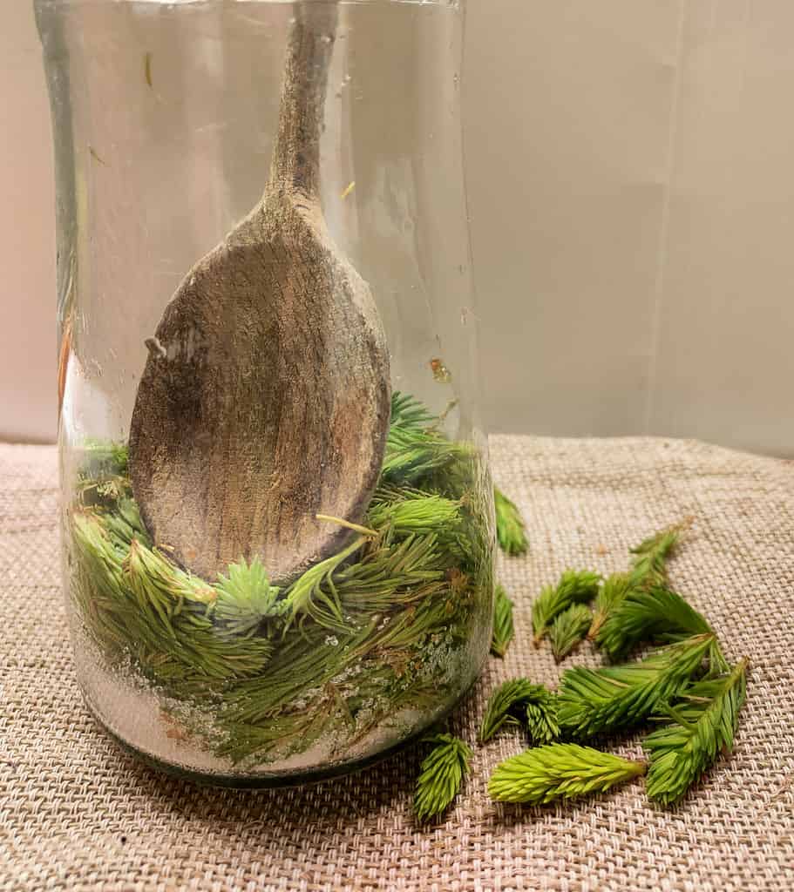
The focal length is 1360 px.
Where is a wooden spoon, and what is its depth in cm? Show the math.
Pixel: (268, 368)
Edges: (214, 577), (322, 6)
Span in the image = √((322 - 214)² + (577 - 6)²) = 581 px
Physical span ≈ 13.5 cm
Distance = focal length · physical span / span in the image = 1360 · 13.5 / 581 = 31.6 cm
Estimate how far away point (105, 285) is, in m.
0.327
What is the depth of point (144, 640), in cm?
31.3
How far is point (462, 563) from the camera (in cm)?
33.4
